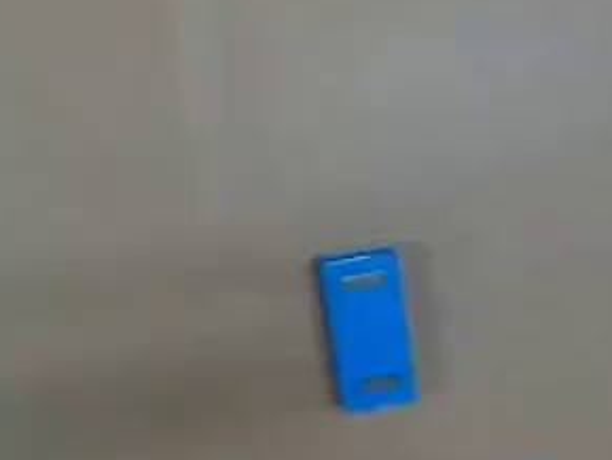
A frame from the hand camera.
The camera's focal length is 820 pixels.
- the blue block eraser longest dimension: 4 inches.
- required jaw opening for the blue block eraser: 2 inches.
- depth reading for the blue block eraser: 22 inches.
